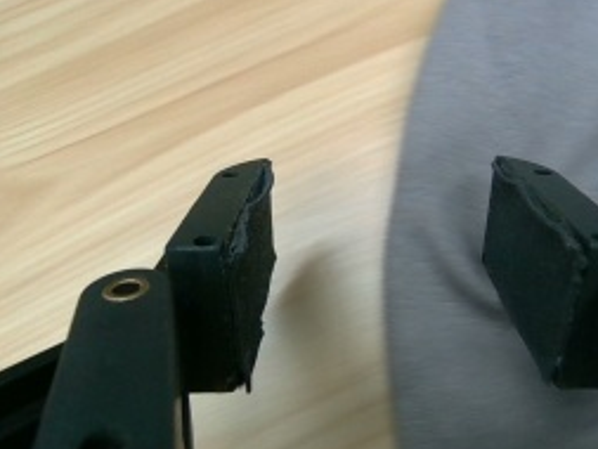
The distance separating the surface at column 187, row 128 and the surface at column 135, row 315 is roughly 80 mm.
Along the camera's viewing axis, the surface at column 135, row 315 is 70 mm out.
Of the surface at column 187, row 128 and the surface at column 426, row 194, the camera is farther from the surface at column 187, row 128.
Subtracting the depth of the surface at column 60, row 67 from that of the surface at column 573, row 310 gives -87 mm.
